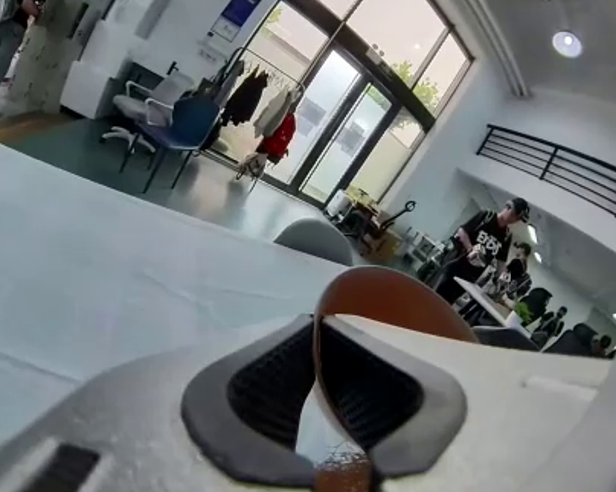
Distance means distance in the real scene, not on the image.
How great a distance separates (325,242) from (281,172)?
3.19 m

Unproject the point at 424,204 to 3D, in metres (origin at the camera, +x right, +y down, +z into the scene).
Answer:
(2.370, -0.778, 4.296)

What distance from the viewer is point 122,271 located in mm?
244

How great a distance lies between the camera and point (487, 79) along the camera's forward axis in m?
3.19

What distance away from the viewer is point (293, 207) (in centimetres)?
341.9

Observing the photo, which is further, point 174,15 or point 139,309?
point 174,15

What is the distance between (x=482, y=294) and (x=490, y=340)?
720 millimetres

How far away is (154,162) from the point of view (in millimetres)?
1799

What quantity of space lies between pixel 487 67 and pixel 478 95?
2.225ft

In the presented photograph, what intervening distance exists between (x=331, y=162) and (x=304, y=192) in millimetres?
712

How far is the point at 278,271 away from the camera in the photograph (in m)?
0.45

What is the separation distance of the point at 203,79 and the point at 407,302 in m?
3.15

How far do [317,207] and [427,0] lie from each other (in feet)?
14.52

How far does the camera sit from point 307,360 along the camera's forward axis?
0.10 meters

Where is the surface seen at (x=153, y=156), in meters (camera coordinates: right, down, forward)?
(-1.503, -0.807, 1.866)

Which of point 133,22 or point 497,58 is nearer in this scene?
point 133,22

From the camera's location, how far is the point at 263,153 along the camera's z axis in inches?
111.45

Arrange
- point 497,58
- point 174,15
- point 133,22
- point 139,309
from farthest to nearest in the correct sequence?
1. point 497,58
2. point 174,15
3. point 133,22
4. point 139,309

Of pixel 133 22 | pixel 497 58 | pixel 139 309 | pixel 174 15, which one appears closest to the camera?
pixel 139 309

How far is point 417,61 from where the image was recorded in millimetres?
3016

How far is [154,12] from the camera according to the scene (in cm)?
145.3

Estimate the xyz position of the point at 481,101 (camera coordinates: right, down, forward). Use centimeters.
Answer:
(361.5, -284.7, 342.5)
